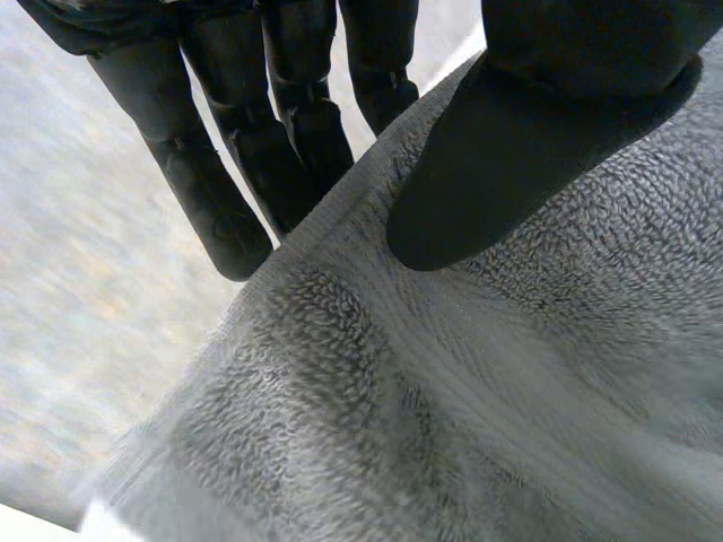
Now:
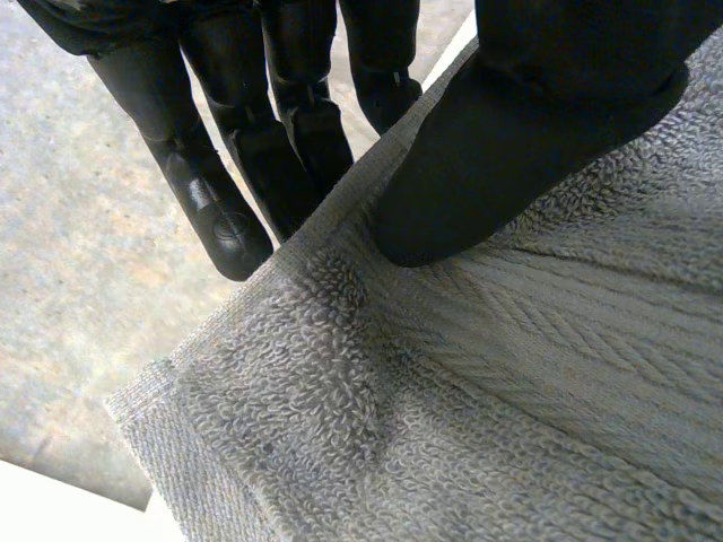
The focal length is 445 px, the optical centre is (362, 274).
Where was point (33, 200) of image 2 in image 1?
[11, 239]
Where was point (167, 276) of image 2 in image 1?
[128, 314]
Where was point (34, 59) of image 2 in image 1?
[32, 118]
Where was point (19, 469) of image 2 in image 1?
out of view
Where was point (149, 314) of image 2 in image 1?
[107, 348]
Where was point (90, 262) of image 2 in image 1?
[58, 298]
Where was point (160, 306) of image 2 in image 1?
[119, 341]
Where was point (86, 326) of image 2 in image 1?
[45, 356]
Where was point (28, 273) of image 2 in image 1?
out of view
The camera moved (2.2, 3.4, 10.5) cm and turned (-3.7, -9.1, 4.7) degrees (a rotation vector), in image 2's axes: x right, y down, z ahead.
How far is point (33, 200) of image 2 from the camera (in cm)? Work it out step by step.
Same point in image 1: (11, 239)
Lens distortion: small
Without the rotation = (11, 239) rotated by (3.7, 9.1, -4.7) degrees = (110, 238)
Disparity in x = 110 - 33 = 77 px
Pixels from centre = 110 - 362 = -252 px
Depth = (focal length * move right - pixels from centre * move ahead) / disparity = (445 * 2.2 - (-252) * 10.5) / 77 = (979 - (-2646)) / 77 = 3625 / 77 = 47.1 cm
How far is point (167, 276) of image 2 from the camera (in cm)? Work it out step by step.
Same point in image 1: (128, 314)
Lens distortion: small
Without the rotation = (128, 314) rotated by (3.7, 9.1, -4.7) degrees = (215, 298)
Disparity in x = 215 - 167 = 48 px
Pixels from centre = 215 - 362 = -147 px
Depth = (focal length * move right - pixels from centre * move ahead) / disparity = (445 * 2.2 - (-147) * 10.5) / 48 = (979 - (-1543.5)) / 48 = 2522.5 / 48 = 52.6 cm
